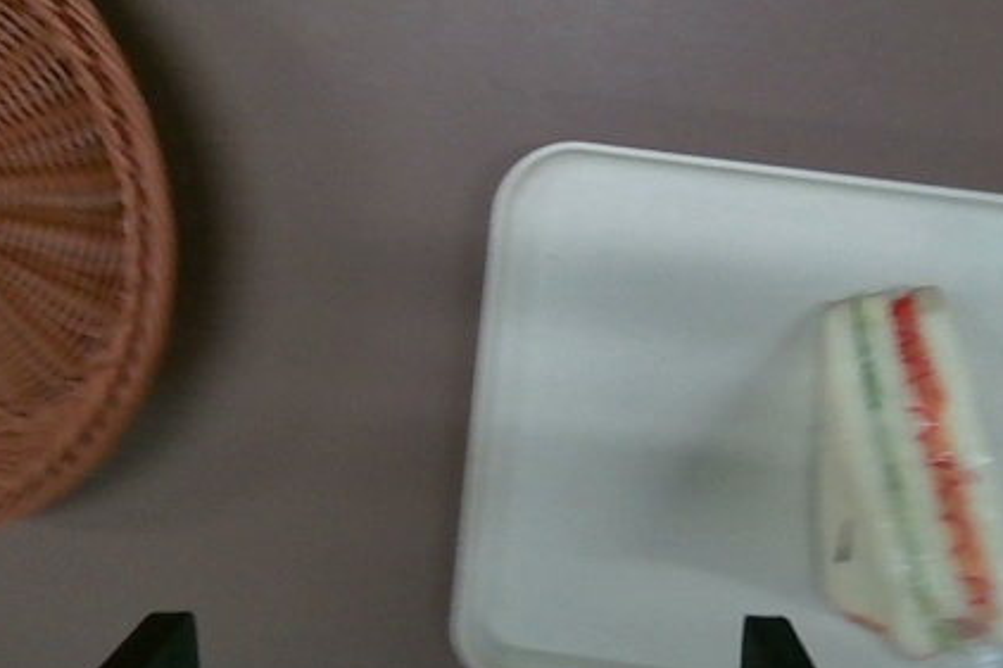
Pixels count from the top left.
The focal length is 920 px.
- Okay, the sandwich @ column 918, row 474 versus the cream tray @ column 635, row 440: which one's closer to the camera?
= sandwich
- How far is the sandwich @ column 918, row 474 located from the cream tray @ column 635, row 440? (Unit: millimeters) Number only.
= 124
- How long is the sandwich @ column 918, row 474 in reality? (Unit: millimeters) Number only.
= 148
